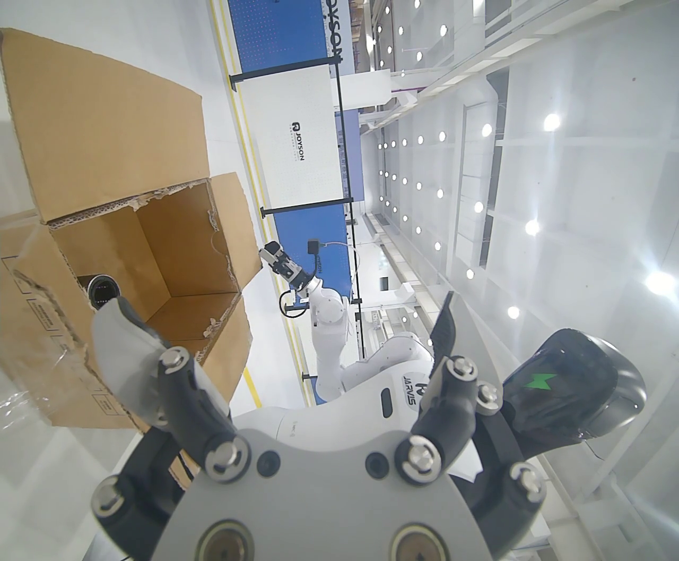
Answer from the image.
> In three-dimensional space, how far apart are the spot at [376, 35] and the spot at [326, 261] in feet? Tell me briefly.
It comes to 25.5 feet.
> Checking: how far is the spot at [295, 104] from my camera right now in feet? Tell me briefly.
8.4 feet, roughly.
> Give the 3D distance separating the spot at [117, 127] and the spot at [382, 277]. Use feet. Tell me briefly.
Straight line: 26.1 feet.
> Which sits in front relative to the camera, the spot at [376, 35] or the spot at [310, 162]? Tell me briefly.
The spot at [310, 162] is nearer.
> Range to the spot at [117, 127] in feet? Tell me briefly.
The camera is 0.7 feet from the spot at [117, 127].
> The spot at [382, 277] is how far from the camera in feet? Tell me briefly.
It's about 26.0 feet away.
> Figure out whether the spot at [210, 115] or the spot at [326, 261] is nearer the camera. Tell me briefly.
Going with the spot at [210, 115].
